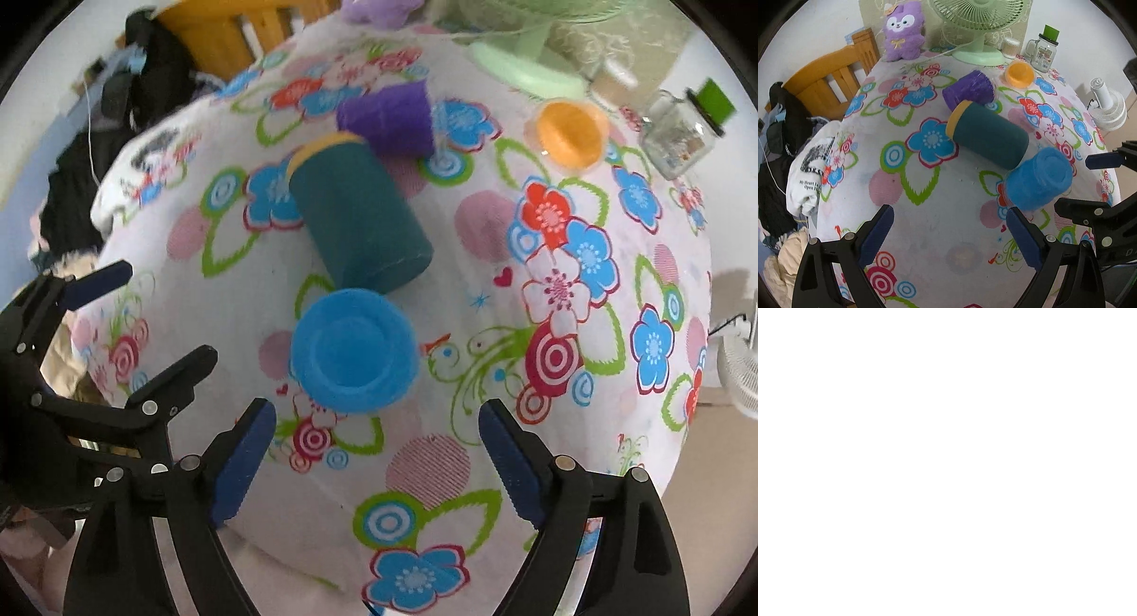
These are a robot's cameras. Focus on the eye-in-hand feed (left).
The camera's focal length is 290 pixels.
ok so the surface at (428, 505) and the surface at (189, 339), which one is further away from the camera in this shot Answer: the surface at (189, 339)
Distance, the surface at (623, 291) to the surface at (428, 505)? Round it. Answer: 25 centimetres
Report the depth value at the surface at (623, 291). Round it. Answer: 19 centimetres
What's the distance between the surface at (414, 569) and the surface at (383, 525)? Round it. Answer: 5 centimetres
